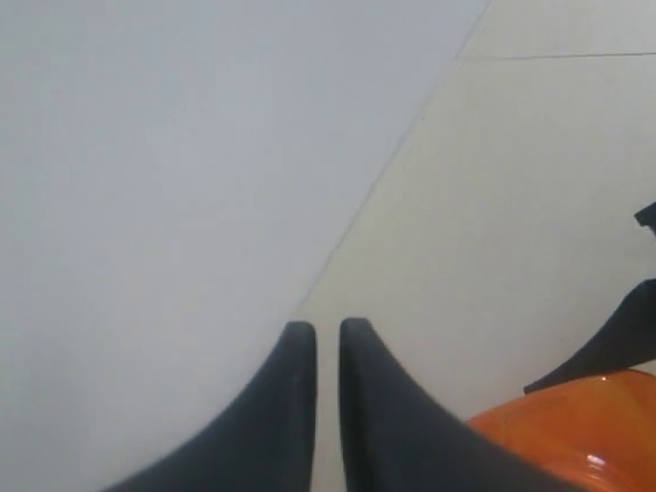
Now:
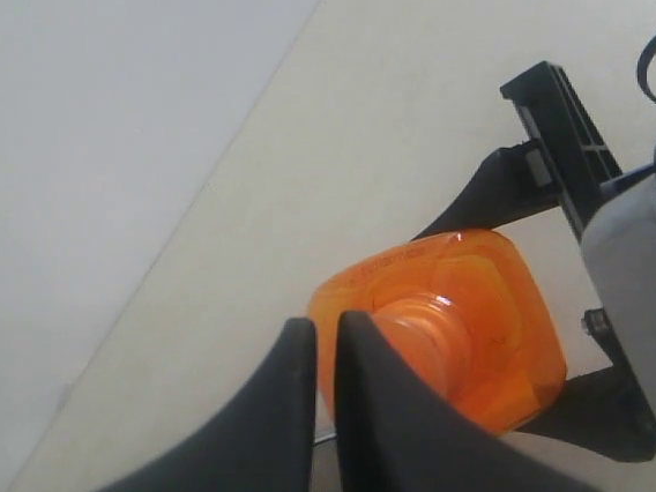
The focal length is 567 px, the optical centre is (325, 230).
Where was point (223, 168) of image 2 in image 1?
[323, 294]
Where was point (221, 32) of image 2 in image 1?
[323, 168]
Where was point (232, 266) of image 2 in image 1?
hidden
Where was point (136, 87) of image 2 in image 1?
[247, 221]
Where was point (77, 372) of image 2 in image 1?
out of view
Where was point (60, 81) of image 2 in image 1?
[182, 220]
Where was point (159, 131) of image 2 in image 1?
[265, 260]
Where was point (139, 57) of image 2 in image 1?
[250, 194]
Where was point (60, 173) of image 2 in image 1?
[176, 304]
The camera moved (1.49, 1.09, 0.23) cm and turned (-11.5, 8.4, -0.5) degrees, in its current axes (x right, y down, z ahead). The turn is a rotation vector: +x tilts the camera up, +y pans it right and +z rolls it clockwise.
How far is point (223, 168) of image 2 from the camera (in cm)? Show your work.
In image 1: (323, 294)
Lens distortion: small
Without the rotation = (323, 294) rotated by (11.5, -8.4, 0.5) degrees = (239, 179)
Parallax in x = 239 − 223 = 16 px
Pixels from centre = 239 − 325 = -86 px
Depth = (focal length × move right − pixels from centre × move ahead) ÷ parallax = (567 × 1.49 − (-86) × 0.23) ÷ 16 = (844.83 − (-19.78)) ÷ 16 = 864.61 ÷ 16 = 54.0 cm
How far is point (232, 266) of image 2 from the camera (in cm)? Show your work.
In image 1: hidden, so can't triangulate
Depth by eye ≈ 47.8 cm
